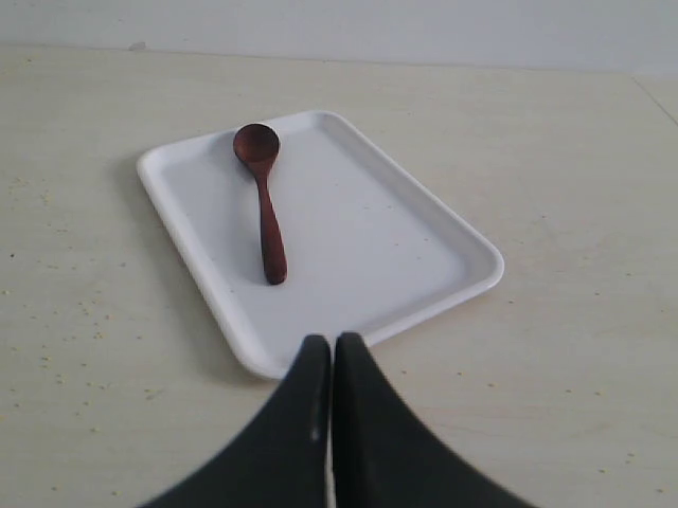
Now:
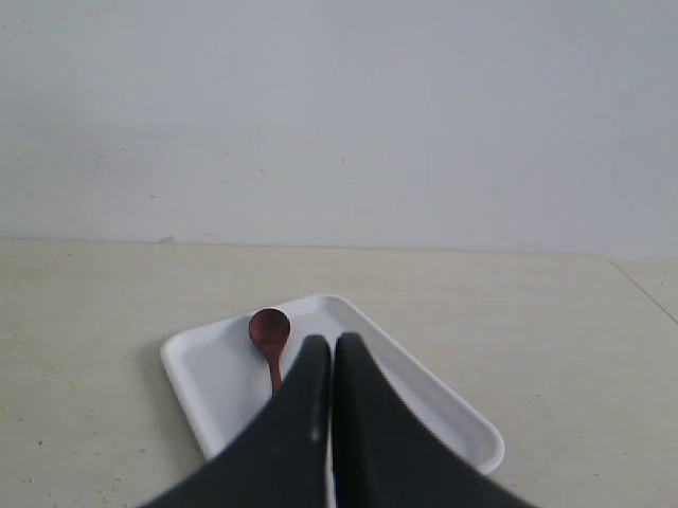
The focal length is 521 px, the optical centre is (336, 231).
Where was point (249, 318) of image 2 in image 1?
[233, 133]
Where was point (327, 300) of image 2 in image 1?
[322, 117]
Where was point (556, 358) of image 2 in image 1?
[566, 180]
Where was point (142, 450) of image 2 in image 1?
[123, 264]
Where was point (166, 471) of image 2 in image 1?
[149, 285]
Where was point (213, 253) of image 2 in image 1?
[192, 63]
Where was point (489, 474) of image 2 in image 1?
[486, 292]
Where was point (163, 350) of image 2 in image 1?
[140, 166]
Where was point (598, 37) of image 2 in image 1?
out of view
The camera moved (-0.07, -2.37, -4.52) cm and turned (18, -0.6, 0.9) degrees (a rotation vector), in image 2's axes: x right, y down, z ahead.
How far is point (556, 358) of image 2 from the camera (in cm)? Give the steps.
Match in image 1: (566, 180)
Lens distortion: small
Without the rotation = (566, 180) rotated by (-18, 0.6, -0.9) degrees = (577, 342)
Shift in x = 577 - 556 = 21 px
Pixels from centre = 577 - 336 = 241 px
Depth = (focal length × move right - pixels from centre × move ahead) / shift = (521 × (-0.07) - 241 × (-4.52)) / 21 = (-36.47 - (-1089.32)) / 21 = 1052.85 / 21 = 50.1 cm
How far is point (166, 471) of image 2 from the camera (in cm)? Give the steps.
Match in image 1: (149, 285)
Lens distortion: small
Without the rotation = (149, 285) rotated by (-18, 0.6, -0.9) degrees = (141, 465)
Shift in x = 141 - 166 = -25 px
Pixels from centre = 141 - 336 = -195 px
Depth = (focal length × move right - pixels from centre × move ahead) / shift = (521 × (-0.07) - (-195) × (-4.52)) / (-25) = (-36.47 - 881.4) / (-25) = -917.87 / (-25) = 36.7 cm
